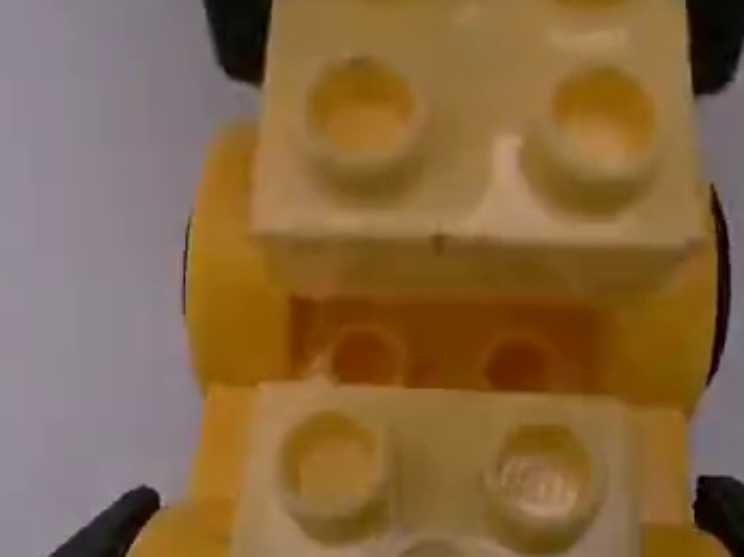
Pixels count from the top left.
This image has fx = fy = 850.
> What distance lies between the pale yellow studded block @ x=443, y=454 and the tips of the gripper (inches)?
1.4 in
